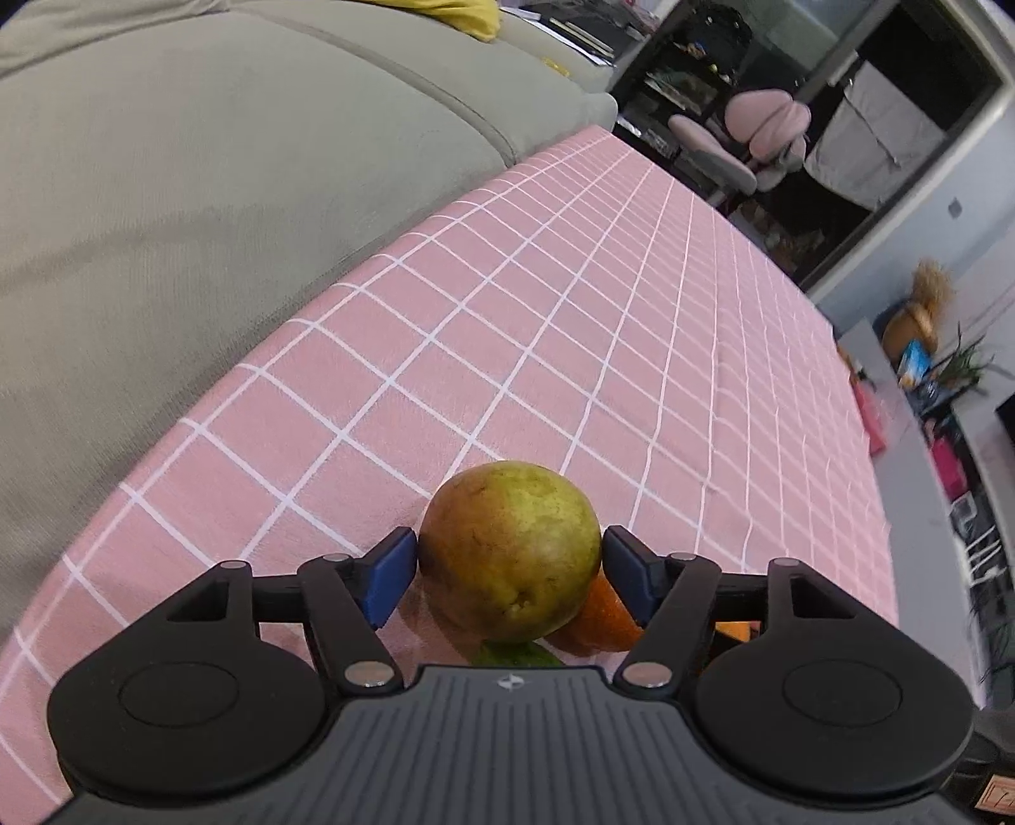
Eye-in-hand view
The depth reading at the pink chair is 167.7 cm.
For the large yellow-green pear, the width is 5.4 cm.
